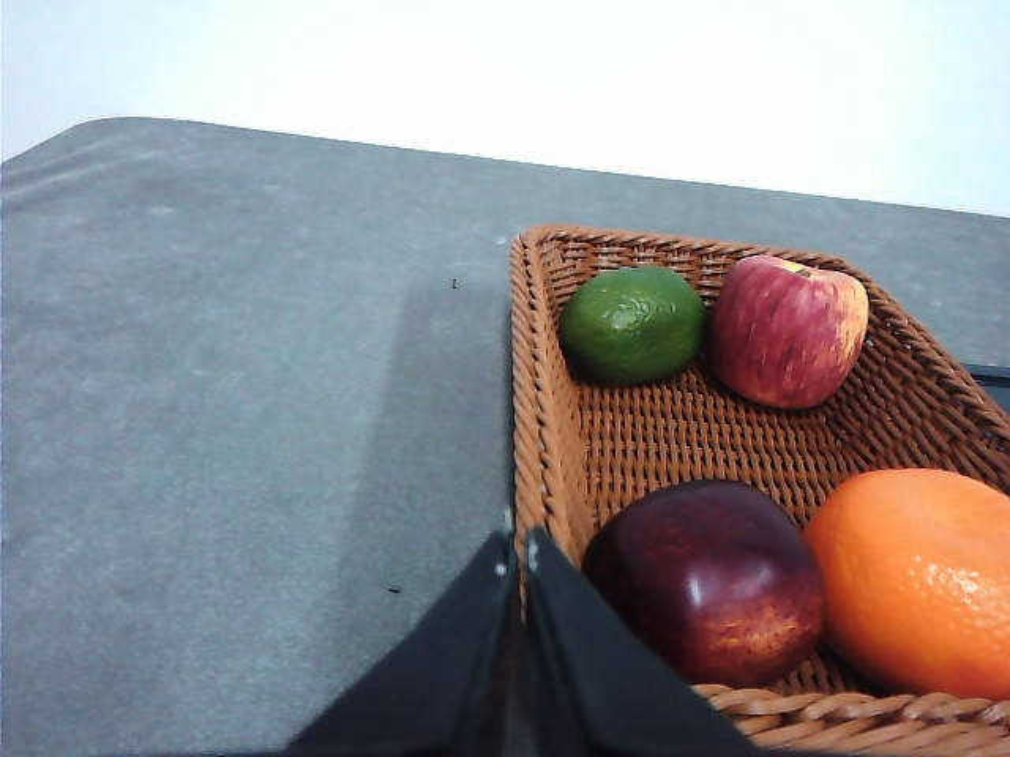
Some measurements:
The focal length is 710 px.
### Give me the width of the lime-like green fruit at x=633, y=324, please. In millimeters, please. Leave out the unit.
71

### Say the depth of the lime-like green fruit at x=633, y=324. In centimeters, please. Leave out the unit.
33.3

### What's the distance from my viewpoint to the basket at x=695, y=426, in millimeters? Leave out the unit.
344

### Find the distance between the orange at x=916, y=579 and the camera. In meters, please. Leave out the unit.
0.203

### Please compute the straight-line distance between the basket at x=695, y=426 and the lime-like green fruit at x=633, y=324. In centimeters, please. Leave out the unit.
5.9

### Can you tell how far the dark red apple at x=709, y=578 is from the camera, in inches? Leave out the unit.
7.5

